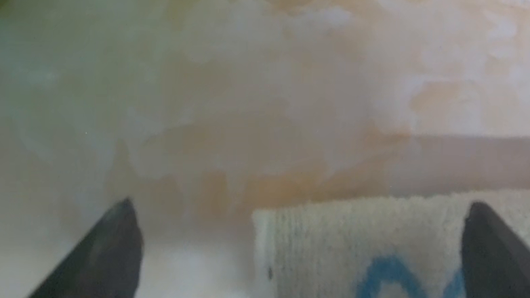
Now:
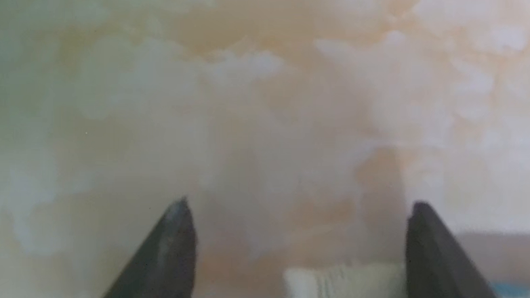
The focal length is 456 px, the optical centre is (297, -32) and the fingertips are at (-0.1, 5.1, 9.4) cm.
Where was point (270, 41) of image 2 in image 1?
out of view
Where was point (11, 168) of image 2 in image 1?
[127, 105]
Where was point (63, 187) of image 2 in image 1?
[171, 120]
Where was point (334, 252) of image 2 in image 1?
[395, 170]
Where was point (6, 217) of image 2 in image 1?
[122, 147]
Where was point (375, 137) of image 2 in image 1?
[426, 73]
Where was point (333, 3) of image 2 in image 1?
out of view
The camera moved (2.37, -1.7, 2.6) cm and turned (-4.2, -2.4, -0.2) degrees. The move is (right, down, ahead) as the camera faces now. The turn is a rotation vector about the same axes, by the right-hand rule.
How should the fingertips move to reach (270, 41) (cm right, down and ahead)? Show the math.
Match in image 1: out of view, so can't triangulate
Depth ~ 10.4 cm
Right of the camera = (x - centre x) * depth / focal length = (270 - 297) * 10.4 / 456 = -0.6 cm
Down from the camera = (y - centre y) * depth / focal length = (41 - (-32)) * 10.4 / 456 = 1.7 cm
From the fingertips = (right, down, depth) - fingertips = (-0.6, 1.7, 10.4) - (-0.1, 5.1, 9.4) = (-0.5, -3.4, 1.0) cm
Between the fingers? no
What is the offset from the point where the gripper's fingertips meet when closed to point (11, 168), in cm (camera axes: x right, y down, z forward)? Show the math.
Match in image 1: (127, 105)
Lens distortion: small
With the camera's turn undone = (127, 105) rotated by (4.2, 2.4, 0.2) degrees = (151, 67)
Disparity in x = 151 - 11 = 140 px
Pixels from centre = 151 - 297 = -146 px
Depth = (focal length * move right - pixels from centre * move ahead) / disparity = (456 * 2.37 - (-146) * 2.6) / 140 = (1080.72 - (-379.6)) / 140 = 1460.32 / 140 = 10.4 cm
Right of the camera ~ -6.5 cm
Down from the camera ~ 4.3 cm
From the fingertips = (right, down, depth) - fingertips = (-6.5, 4.3, 10.4) - (-0.1, 5.1, 9.4) = (-6.4, -0.8, 1.0) cm
Between the fingers? no
